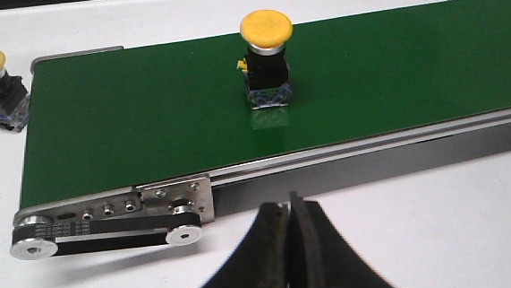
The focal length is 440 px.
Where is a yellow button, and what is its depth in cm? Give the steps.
Pixel: (265, 28)
Opposite edges: (241, 29), (292, 29)
Size in the image = 292 − 241 = 51 px
Actual size ≈ 3.7 cm
Distance = focal length × actual size ÷ size in the image = 440 × 3.7 ÷ 51 = 31.9 cm
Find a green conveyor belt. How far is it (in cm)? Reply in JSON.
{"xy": [136, 116], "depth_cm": 35.9}
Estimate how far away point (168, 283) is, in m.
0.346
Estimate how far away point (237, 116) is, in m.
0.364
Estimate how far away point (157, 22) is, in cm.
54.2
